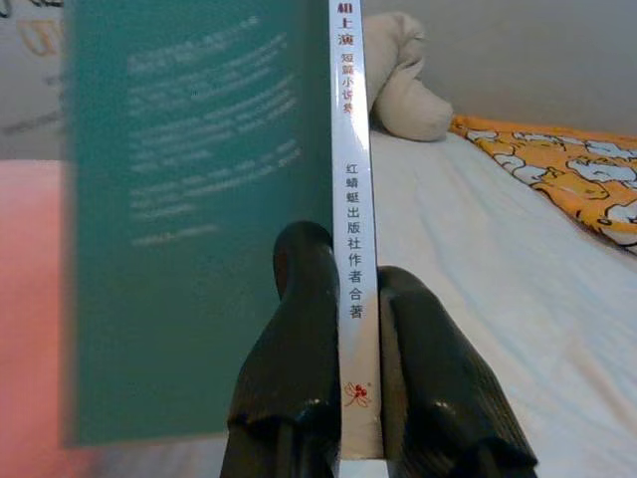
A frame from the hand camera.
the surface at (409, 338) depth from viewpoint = 2.7 inches.
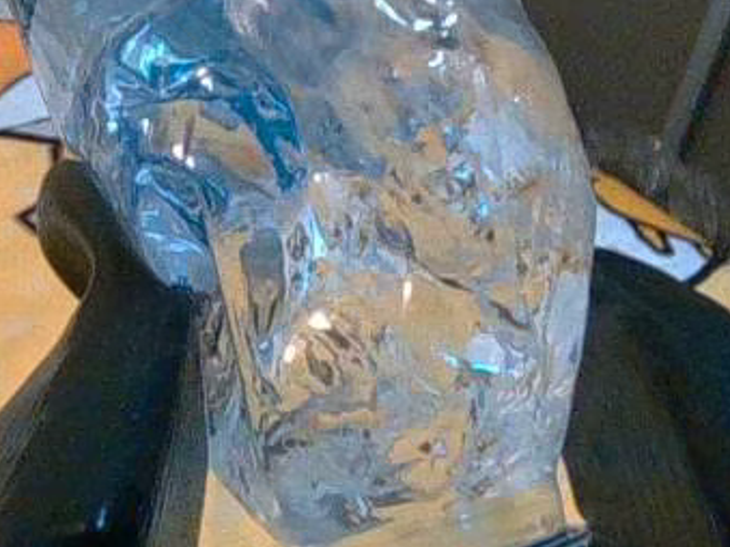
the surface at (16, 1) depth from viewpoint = 4.1 inches.
